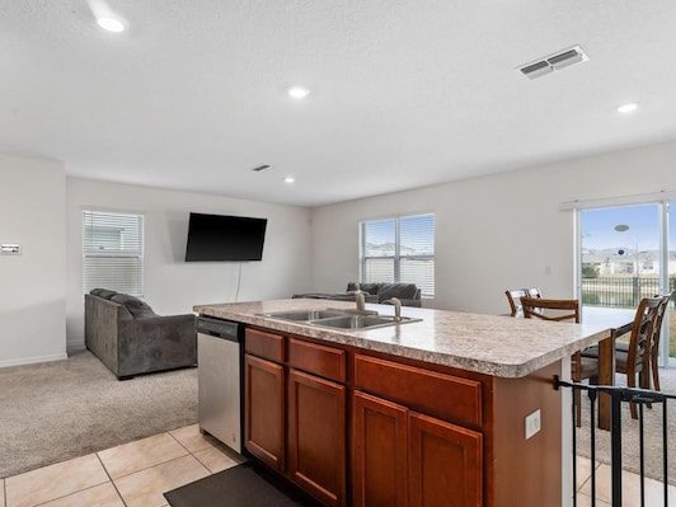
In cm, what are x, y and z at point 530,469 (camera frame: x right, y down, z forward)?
(70, 79, 146)

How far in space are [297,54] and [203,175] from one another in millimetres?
3762

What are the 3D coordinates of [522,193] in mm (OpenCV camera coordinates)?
(2534, -814, 5543)

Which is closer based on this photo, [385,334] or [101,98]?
[385,334]

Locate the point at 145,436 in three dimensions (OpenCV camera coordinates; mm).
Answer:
(-1365, 1300, 2822)

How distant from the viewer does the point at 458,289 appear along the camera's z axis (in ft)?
20.7

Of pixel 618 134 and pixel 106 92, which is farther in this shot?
pixel 618 134

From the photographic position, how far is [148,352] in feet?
13.9

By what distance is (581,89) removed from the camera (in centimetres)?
304

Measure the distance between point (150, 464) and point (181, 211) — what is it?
17.4 feet

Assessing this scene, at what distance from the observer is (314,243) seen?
906 centimetres

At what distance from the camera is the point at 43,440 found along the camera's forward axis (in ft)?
9.00

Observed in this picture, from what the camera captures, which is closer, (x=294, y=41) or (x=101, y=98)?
(x=294, y=41)

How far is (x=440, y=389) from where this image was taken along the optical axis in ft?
4.61

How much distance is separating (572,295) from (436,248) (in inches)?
85.3

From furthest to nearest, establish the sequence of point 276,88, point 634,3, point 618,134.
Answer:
point 618,134
point 276,88
point 634,3

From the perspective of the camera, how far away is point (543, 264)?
532 cm

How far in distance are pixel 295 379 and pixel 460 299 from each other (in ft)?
15.5

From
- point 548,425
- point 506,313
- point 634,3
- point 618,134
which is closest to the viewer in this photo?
point 548,425

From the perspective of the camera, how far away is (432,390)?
1.43 m

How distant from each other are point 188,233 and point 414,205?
3927 mm

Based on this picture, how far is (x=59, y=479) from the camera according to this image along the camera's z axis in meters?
2.26

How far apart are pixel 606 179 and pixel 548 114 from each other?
186 centimetres
